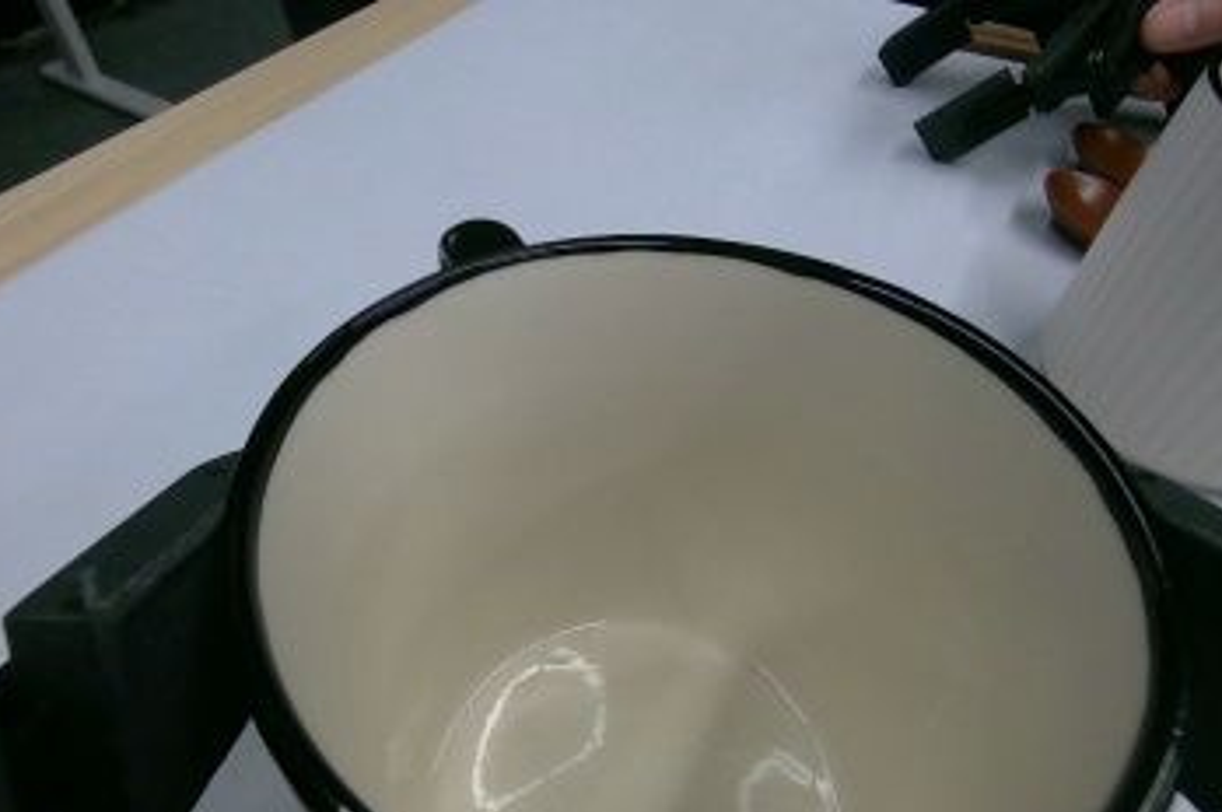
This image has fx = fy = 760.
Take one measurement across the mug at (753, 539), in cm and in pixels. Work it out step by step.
Actual span: about 8.7 cm
Endpoints: (232, 539), (1150, 539)
Apparent span = 1150 - 232 = 918 px
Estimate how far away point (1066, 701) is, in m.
0.07
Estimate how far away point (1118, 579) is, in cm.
7.3
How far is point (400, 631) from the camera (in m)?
0.10
